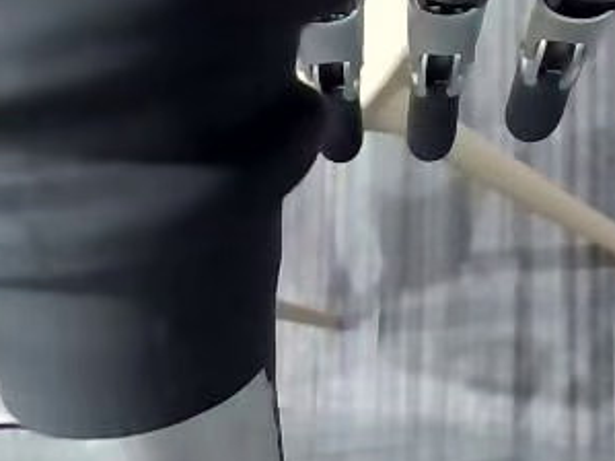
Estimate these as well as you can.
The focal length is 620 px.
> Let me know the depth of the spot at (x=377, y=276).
I'd say 80.8 cm.
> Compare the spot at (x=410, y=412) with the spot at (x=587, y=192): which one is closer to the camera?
the spot at (x=587, y=192)
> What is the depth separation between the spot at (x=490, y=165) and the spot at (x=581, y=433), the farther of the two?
Close to 18.3 cm.
